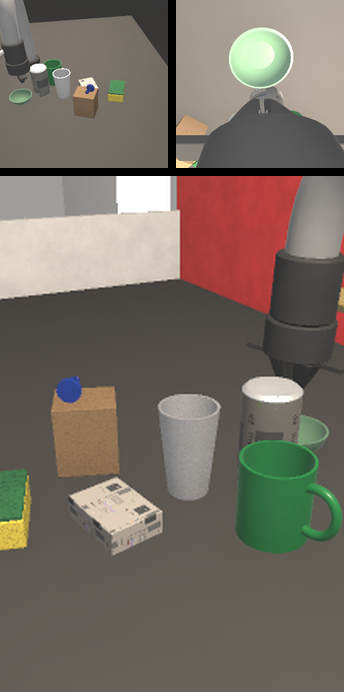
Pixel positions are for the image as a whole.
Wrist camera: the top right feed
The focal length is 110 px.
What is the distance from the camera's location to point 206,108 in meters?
0.24

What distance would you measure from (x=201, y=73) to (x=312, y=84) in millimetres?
206

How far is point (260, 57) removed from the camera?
0.18 m

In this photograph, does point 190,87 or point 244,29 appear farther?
point 190,87

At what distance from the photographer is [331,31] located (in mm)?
163

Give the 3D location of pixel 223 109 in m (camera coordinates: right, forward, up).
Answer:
(-0.083, 0.245, -0.057)

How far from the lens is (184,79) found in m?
0.20

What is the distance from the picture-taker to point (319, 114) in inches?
10.24

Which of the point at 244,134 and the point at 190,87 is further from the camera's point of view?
the point at 190,87

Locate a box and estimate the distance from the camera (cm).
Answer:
(182, 129), 22.7 cm

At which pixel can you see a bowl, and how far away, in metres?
(261, 57), 0.177 metres

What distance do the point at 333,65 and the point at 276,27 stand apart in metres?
0.12

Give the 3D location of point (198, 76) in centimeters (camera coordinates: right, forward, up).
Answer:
(-11.5, 19.7, 1.3)

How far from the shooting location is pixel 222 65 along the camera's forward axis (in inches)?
7.31

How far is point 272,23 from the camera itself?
0.505 ft

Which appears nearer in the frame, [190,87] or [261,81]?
[261,81]

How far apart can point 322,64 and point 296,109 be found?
106mm

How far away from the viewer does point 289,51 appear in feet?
0.48

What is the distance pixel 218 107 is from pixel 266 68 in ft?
0.47
